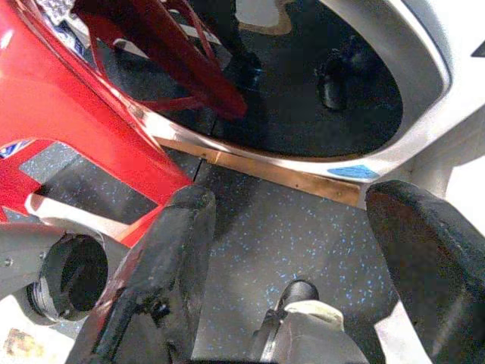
Q: I'd like the distance from the camera to the speckled floor @ <303, 220>.
A) 1.377 meters
B) 0.294 meters
C) 0.636 meters
D) 0.136 meters
A: C)
Q: From where the camera stands, is point <342, 216> or point <45, 233> closer?
A) point <342, 216>
B) point <45, 233>
A: B)
Q: Depth order question: does point <135, 149> come after point <150, 253> going away from the camera?
A) Yes
B) No
A: A)
Q: distance from camera to point <66, 278>?
A) 0.154 meters
B) 0.298 meters
C) 0.079 meters
D) 0.041 meters
A: B)
Q: If I'm looking through this camera, how far away is point <420, 147>?
A) 3.315 meters
B) 0.877 meters
C) 1.705 meters
D) 0.451 meters
A: D)
Q: I'm checking: point <50, 241> further than 0.1 meters from the camera?
A) Yes
B) No
A: A)
Q: If I drew a straight line from the speckled floor @ <303, 220> to point <66, 278>, how long would it be?
A) 0.248 meters
B) 0.136 meters
C) 0.817 meters
D) 0.450 meters
A: D)
